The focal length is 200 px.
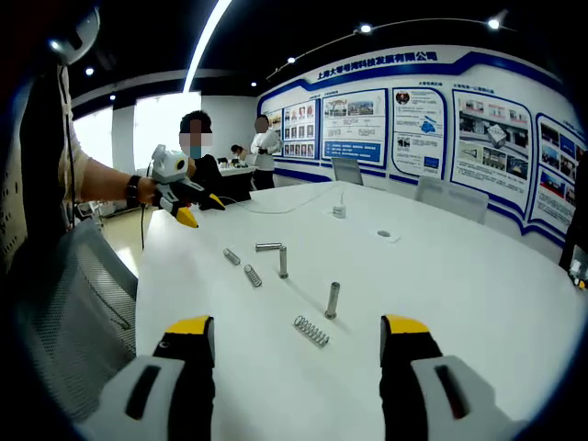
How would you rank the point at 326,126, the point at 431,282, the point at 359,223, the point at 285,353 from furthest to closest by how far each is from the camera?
the point at 326,126 > the point at 359,223 > the point at 431,282 > the point at 285,353

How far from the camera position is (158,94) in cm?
270.0

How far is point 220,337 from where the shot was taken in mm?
203

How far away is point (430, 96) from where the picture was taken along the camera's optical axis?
1.335 metres

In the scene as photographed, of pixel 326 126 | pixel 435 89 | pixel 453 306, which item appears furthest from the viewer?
pixel 326 126

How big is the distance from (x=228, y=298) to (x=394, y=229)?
0.492 metres

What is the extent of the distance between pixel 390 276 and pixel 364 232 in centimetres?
19.8

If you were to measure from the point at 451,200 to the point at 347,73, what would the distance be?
2.411 metres

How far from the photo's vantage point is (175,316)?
221 mm

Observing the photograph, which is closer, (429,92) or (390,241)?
(390,241)

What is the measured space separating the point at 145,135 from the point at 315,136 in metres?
3.659

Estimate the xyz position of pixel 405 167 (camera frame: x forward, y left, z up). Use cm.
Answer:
(190.5, -123.3, 67.0)

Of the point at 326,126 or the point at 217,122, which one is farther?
the point at 217,122

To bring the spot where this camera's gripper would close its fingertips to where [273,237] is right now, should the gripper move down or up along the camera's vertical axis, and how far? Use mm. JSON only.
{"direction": "up", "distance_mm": 34}

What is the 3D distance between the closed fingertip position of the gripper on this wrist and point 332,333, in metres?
0.128

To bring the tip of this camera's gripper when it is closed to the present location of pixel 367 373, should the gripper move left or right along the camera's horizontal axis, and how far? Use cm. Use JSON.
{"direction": "right", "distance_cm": 7.3}

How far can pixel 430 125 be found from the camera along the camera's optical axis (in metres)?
1.480

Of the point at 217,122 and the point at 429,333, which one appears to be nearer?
the point at 429,333

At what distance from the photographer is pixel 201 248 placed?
1.361 feet

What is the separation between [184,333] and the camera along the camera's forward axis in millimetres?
105

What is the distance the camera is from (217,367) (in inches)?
6.35

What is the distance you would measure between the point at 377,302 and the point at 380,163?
2288mm

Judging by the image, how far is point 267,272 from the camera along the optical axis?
1.132 ft

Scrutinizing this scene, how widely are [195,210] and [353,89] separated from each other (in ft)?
8.445

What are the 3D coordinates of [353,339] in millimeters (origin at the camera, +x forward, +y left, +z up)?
(209, -70, -144)

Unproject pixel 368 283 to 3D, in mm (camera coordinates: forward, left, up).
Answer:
(314, -124, -100)

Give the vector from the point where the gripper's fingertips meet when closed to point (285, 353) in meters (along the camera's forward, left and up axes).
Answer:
(0.066, 0.019, -0.087)
